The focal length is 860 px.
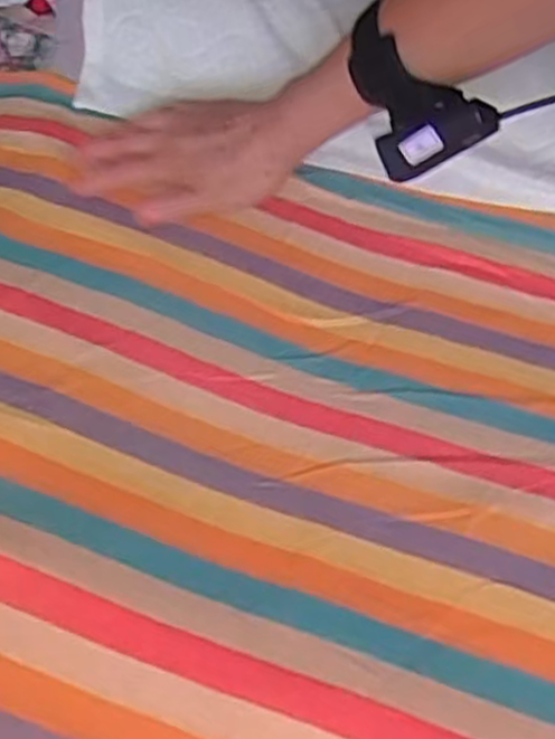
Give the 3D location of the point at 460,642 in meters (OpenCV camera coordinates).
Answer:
(0.097, 0.146, 0.487)

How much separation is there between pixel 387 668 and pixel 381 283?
28.8 centimetres

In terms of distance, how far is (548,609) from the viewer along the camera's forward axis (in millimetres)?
504

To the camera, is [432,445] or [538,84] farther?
[538,84]

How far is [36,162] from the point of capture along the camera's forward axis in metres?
0.652

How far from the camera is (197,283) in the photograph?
0.616 meters

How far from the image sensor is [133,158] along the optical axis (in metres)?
0.623

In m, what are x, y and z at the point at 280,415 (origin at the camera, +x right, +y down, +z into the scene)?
(0.001, 0.030, 0.573)

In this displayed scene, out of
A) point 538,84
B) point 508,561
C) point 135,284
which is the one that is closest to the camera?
point 508,561

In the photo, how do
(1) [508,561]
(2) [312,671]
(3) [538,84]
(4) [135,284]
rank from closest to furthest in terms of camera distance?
(2) [312,671] → (1) [508,561] → (4) [135,284] → (3) [538,84]

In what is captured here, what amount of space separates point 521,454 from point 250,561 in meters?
0.194

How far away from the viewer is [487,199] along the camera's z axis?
2.267ft

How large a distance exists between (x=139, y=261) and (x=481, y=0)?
28.5 cm

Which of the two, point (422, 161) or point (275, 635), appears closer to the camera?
point (275, 635)

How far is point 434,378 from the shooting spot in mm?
609

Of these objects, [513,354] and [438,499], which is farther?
[513,354]

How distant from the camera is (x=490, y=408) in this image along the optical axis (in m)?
0.597

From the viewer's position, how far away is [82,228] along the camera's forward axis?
62.2 centimetres

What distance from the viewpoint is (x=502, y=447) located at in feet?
1.886

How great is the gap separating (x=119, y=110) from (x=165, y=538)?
0.376m

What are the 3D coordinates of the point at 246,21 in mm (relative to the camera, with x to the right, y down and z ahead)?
(-24, -279, 671)

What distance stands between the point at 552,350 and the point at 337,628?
273 millimetres

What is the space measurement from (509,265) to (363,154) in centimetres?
14.2
